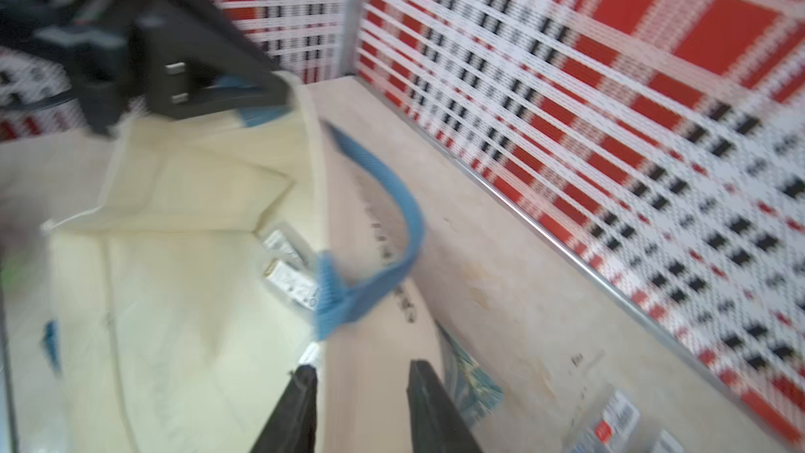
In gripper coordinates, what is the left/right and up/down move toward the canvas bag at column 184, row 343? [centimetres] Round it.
left: 17 cm, down: 16 cm
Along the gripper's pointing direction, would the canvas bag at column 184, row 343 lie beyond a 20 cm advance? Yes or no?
no
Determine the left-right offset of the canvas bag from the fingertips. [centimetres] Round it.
left: 17 cm
